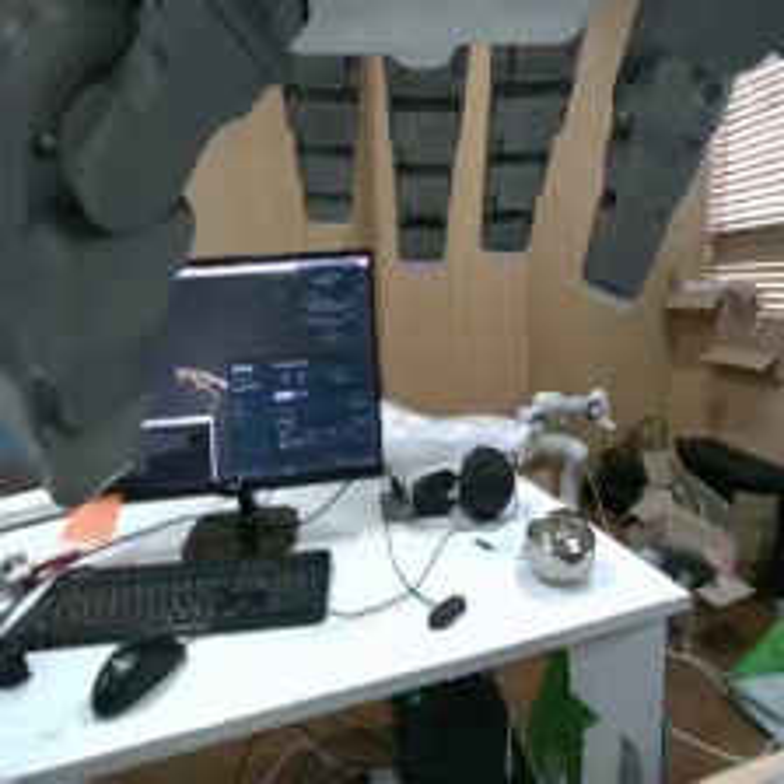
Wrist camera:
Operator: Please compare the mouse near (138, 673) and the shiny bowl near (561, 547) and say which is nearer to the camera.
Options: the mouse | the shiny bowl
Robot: the mouse
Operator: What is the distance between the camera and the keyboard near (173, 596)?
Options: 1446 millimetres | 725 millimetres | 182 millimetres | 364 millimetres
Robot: 725 millimetres
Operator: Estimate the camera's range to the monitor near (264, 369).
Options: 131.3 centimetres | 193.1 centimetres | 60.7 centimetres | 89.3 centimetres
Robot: 89.3 centimetres
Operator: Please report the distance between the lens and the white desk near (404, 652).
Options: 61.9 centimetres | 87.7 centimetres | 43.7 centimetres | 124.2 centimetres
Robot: 61.9 centimetres
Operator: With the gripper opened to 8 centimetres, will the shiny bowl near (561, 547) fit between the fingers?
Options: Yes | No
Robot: No
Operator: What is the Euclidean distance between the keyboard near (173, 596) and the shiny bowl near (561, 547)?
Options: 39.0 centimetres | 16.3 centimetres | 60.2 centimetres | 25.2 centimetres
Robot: 60.2 centimetres
